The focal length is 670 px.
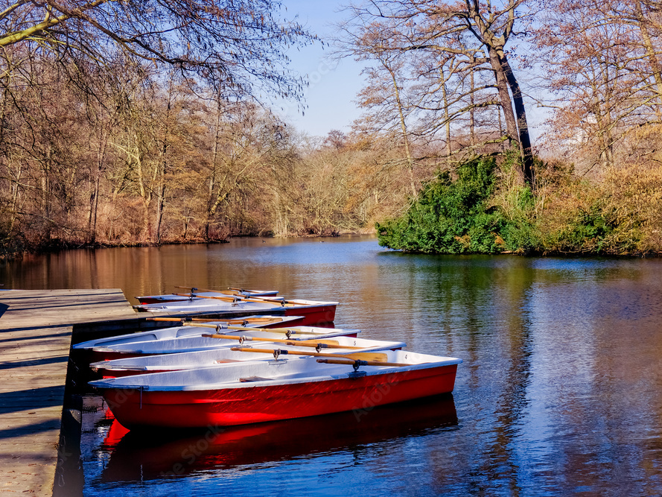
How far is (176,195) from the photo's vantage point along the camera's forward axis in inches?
1891

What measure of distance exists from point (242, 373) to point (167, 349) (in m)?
1.98

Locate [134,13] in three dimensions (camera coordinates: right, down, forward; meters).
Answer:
(-2.44, -2.92, 8.36)

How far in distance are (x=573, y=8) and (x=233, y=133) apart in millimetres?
20093

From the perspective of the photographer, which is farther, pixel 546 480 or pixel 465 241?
pixel 465 241

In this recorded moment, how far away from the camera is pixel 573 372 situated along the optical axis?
9581 millimetres

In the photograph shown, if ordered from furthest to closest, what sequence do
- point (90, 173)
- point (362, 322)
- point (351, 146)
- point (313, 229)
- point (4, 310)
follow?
point (313, 229), point (90, 173), point (351, 146), point (362, 322), point (4, 310)

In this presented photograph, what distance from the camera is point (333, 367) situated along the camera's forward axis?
8141mm

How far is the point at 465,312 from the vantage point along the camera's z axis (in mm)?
15124

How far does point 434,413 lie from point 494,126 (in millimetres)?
29474

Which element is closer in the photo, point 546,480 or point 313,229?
point 546,480

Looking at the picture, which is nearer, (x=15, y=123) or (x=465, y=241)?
(x=15, y=123)

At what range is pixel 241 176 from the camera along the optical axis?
4909 centimetres

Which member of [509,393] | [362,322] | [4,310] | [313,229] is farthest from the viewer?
[313,229]

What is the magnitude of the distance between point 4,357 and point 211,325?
3.53 meters

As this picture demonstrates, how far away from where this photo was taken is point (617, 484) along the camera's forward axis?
5.81 meters

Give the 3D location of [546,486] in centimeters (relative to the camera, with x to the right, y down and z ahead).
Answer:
(187, 207, 581)

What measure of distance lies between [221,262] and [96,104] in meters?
20.3

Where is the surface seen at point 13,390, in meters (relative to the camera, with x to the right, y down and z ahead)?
(-2.96, 1.32, 6.28)

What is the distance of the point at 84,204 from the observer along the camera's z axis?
42413 millimetres

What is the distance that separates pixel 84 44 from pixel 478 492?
7.33 metres

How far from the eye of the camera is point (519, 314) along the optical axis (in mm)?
14716

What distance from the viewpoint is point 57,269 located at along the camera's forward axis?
87.6ft
